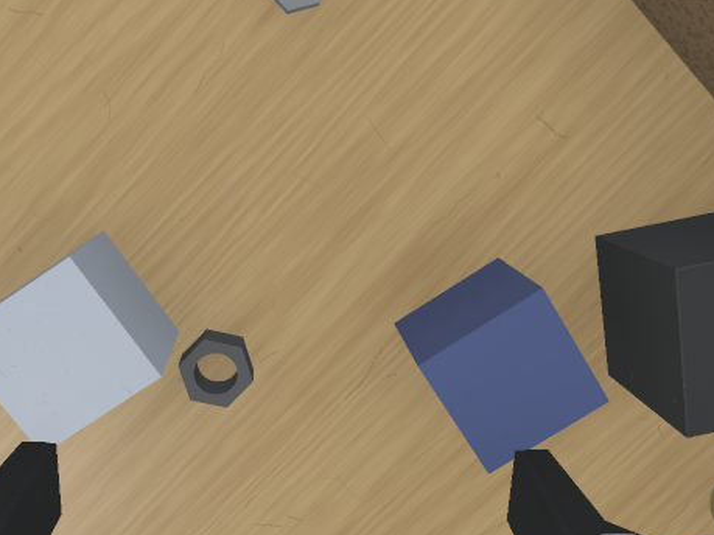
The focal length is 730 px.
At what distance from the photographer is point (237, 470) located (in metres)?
0.19

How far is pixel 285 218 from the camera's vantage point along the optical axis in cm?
17.6

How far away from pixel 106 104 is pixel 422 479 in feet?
0.41

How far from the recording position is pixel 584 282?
0.620 ft

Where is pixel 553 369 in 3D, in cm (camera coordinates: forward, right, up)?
(15.9, 4.2, -2.2)

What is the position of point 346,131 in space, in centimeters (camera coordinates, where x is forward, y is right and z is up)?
(17.3, -0.3, 3.2)

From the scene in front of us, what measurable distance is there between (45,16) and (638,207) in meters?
0.15

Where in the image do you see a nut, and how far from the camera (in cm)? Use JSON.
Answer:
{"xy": [217, 388], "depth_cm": 17.9}

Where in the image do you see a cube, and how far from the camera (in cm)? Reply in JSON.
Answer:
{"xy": [708, 318], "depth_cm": 15.3}

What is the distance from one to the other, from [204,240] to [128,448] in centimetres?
5.9

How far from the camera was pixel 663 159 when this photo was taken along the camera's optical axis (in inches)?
7.25

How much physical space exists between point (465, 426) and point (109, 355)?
78mm

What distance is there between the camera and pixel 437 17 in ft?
0.56

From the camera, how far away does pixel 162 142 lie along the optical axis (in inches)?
6.65

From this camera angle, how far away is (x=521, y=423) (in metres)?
0.16

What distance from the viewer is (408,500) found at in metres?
0.20

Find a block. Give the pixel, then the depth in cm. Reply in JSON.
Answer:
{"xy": [501, 363], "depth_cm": 15.8}
